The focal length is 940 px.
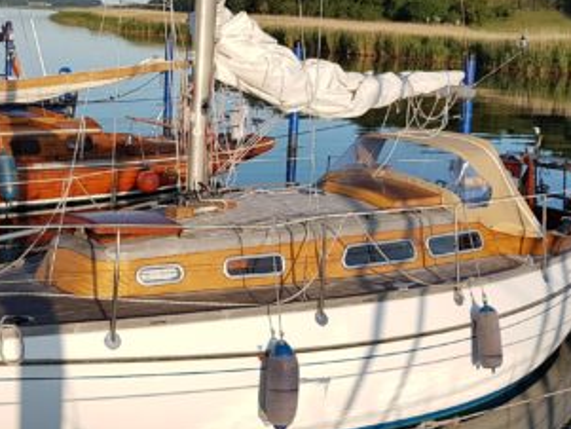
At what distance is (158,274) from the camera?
896cm

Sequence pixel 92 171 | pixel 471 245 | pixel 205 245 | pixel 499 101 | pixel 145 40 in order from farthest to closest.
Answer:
1. pixel 145 40
2. pixel 499 101
3. pixel 92 171
4. pixel 471 245
5. pixel 205 245

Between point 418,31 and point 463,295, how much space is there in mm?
54160

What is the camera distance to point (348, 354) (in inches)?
356

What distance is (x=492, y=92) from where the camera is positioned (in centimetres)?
5102

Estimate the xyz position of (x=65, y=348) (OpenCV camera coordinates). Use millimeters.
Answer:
(-1852, 1125, 7816)

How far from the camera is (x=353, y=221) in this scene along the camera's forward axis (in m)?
10.2

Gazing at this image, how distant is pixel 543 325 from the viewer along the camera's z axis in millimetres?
11103

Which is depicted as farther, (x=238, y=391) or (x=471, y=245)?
(x=471, y=245)

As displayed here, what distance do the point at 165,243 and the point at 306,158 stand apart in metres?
17.1

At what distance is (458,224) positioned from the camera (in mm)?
10825

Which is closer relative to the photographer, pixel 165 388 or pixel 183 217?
pixel 165 388

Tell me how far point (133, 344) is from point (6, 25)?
23.6 metres

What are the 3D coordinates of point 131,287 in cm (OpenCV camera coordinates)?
(-147, 70, 888)

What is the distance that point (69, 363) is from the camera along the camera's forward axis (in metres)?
7.84

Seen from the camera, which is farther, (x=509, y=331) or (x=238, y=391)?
(x=509, y=331)

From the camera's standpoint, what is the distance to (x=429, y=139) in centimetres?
1164

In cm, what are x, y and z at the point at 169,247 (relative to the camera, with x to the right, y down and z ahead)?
(-112, 32, 905)

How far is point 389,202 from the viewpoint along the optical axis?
1059 centimetres

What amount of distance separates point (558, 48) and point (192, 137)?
49.0 metres

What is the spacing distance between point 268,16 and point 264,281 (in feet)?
219

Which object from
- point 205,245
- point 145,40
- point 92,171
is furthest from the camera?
point 145,40

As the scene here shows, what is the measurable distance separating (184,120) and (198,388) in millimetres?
3688
